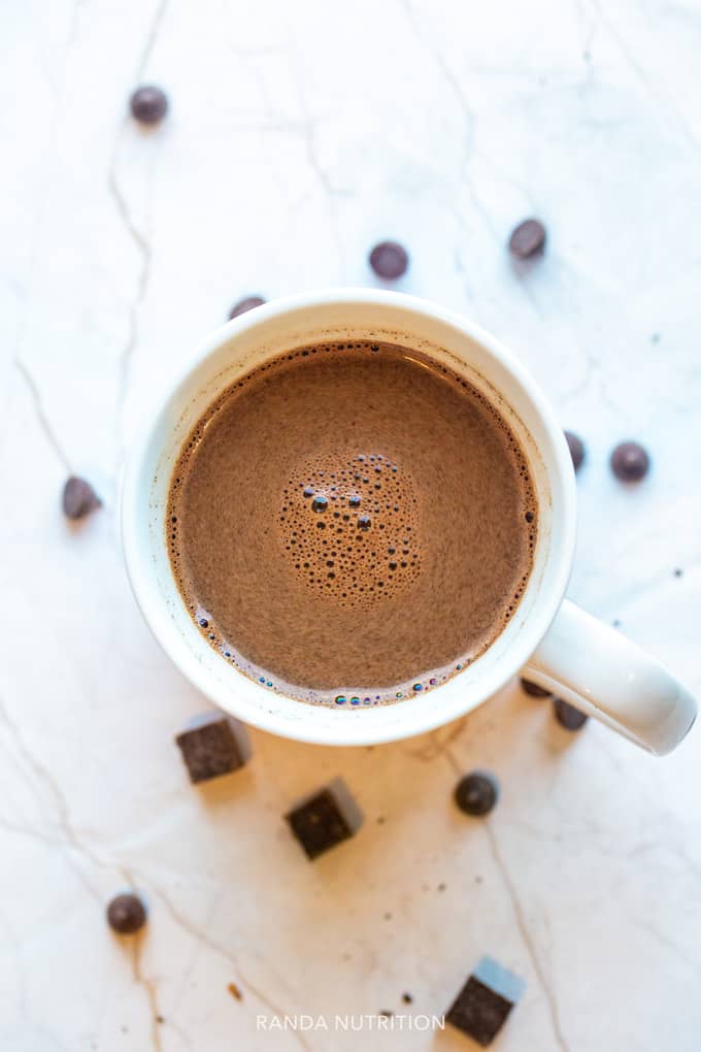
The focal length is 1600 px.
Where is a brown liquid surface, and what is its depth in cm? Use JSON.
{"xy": [353, 523], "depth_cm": 32.2}
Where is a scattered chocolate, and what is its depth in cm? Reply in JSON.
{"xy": [325, 819], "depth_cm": 34.7}
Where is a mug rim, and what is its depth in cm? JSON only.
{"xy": [533, 619], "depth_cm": 29.3}
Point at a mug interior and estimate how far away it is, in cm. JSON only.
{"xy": [345, 327], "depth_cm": 31.2}
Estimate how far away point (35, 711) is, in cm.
35.4
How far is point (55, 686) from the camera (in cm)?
35.5
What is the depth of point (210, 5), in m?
0.358
